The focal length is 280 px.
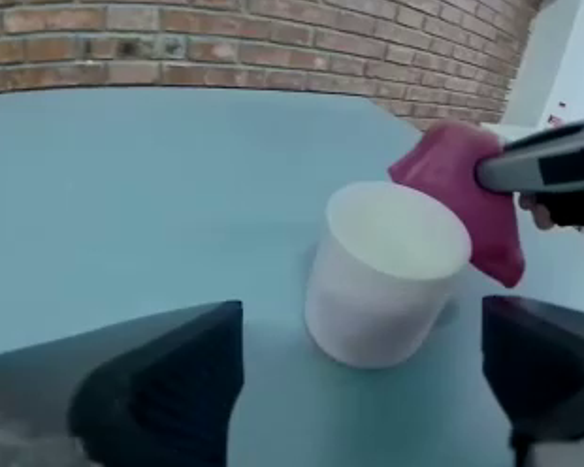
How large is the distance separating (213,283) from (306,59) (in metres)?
0.620

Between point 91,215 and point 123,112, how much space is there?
28.5cm

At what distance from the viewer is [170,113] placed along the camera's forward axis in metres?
0.461

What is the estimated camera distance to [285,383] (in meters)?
0.174

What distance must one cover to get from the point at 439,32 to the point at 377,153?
0.624 m

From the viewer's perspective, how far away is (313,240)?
0.273m

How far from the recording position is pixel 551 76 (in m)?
0.747

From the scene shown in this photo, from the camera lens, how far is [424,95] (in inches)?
31.91

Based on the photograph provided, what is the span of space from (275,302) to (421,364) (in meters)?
0.111

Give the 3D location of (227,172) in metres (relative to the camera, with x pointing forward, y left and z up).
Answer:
(0.346, 0.081, 0.072)

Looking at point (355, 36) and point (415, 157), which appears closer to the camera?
point (415, 157)

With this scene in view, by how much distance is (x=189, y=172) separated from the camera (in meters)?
0.335

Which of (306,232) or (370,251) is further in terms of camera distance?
(306,232)

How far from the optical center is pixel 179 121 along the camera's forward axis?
443 millimetres

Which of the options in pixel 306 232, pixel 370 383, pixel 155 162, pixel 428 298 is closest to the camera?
pixel 428 298

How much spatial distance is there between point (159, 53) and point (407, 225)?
0.631m

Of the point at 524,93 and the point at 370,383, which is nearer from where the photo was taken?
the point at 370,383

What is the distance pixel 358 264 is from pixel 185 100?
0.532 meters

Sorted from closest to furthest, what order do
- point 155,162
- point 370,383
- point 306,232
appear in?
1. point 370,383
2. point 306,232
3. point 155,162

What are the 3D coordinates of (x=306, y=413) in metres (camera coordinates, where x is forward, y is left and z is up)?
(0.161, -0.005, -0.104)

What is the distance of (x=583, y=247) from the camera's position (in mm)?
275

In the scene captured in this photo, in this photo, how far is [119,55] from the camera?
0.495 metres

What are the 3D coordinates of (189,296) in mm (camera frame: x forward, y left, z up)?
(214, 75, -47)
